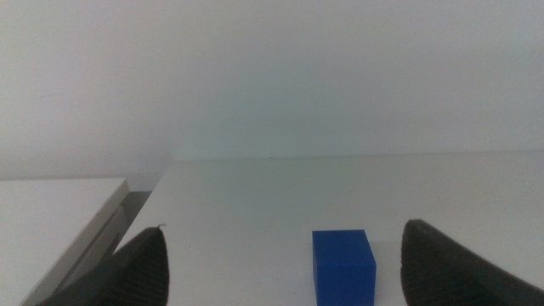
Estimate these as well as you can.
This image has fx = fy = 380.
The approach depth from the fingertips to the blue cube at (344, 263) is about 164 mm.
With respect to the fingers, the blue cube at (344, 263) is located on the right.
